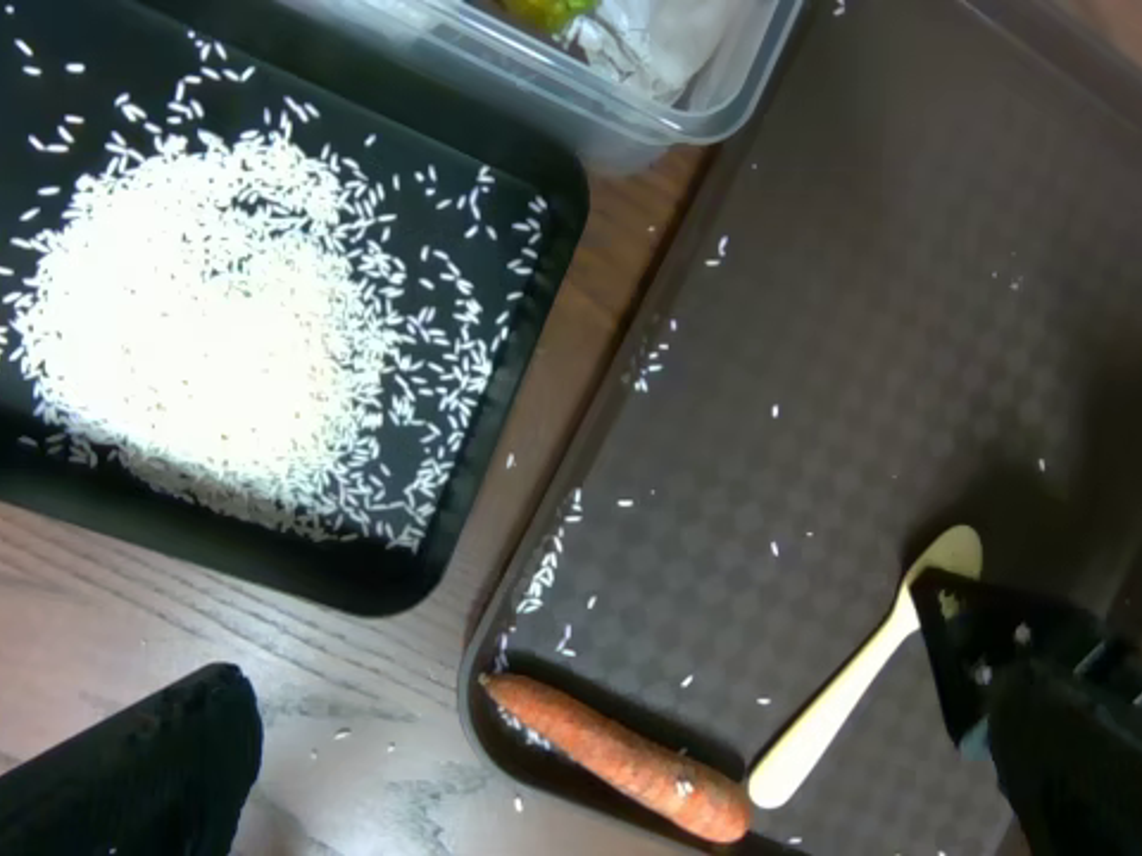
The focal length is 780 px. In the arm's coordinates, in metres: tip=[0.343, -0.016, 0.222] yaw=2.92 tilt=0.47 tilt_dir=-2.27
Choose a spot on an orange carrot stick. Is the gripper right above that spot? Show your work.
Orange carrot stick: pixel (676, 785)
Going straight down, the gripper lands at: (486, 486)
Offset right in the image ≈ 0.079 m
Offset up in the image ≈ -0.126 m
Image right, in the arm's axes = (cos(yaw), sin(yaw)) = (cos(2.92), sin(2.92)) = (-0.976, 0.220)
Image up, in the arm's axes = (-sin(yaw), cos(yaw)) = (-0.220, -0.976)
Move = offset right * image right + offset up * image up = 0.079 * (-0.976, 0.220) + (-0.126) * (-0.220, -0.976) = (-0.049, 0.140) m
Goal = tip + move = (0.343, -0.016) + (-0.049, 0.140) = (0.294, 0.124) m
Distance to move = sqrt((-0.049)^2 + 0.140^2) = 0.148 m
Lined up (within 0.02 m)? 0.148 >= 0.02, so no
